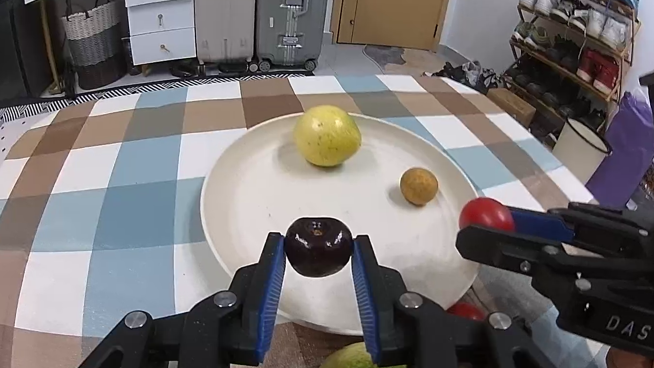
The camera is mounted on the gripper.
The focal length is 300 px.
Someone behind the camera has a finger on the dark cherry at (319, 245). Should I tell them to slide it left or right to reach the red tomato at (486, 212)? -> right
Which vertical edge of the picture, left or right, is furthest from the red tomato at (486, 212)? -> left
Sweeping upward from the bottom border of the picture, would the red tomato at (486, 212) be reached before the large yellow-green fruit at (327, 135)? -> yes
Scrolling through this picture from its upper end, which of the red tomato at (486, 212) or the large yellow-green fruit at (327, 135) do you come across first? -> the large yellow-green fruit
